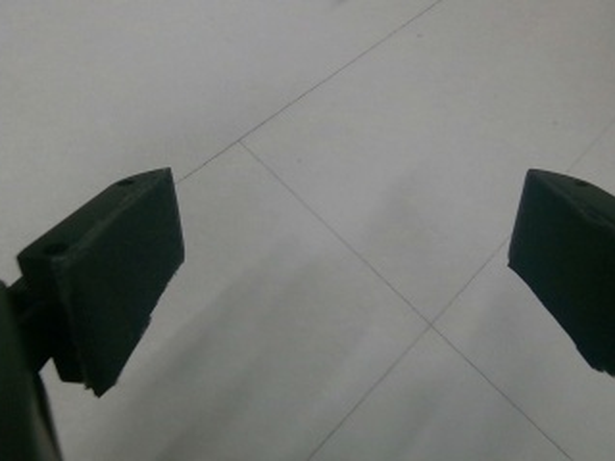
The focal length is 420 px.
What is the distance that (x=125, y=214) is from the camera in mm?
77

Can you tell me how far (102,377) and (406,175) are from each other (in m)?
0.116

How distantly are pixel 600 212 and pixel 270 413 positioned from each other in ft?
0.307

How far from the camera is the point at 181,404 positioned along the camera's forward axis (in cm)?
11.6

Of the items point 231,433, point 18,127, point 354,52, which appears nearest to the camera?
point 231,433

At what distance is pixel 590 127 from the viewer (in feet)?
0.536

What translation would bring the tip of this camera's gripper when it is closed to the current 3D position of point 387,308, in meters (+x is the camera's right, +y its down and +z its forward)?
(0.018, 0.029, 0.023)

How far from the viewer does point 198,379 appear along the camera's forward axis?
119 mm

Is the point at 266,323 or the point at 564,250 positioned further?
the point at 266,323

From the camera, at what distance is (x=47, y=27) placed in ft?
0.575

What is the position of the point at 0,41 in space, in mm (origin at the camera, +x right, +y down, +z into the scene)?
(-124, -77, 171)

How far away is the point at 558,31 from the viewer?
185mm

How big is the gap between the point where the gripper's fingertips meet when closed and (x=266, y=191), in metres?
0.046

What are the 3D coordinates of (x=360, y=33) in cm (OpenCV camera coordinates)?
(2.3, -8.6, 18.0)

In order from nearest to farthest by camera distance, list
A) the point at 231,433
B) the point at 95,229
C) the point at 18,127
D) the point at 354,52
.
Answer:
the point at 95,229 → the point at 231,433 → the point at 18,127 → the point at 354,52

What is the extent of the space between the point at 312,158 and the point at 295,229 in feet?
0.096

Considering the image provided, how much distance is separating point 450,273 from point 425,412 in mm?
44

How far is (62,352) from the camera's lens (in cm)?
6.8

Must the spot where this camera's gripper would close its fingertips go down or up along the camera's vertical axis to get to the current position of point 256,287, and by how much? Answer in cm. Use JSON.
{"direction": "down", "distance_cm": 2.2}

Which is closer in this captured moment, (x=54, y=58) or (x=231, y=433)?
(x=231, y=433)

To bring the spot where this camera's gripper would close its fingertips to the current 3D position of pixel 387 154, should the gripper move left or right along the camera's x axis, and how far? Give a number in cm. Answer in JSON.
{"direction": "right", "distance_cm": 2.2}

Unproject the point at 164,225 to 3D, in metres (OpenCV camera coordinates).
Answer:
(-0.031, -0.001, 0.091)

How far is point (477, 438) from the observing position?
11.5 centimetres

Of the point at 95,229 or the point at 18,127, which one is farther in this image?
the point at 18,127

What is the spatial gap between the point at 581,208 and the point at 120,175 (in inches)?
5.36

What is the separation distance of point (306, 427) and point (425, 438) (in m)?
0.033

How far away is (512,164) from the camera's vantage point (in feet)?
0.508
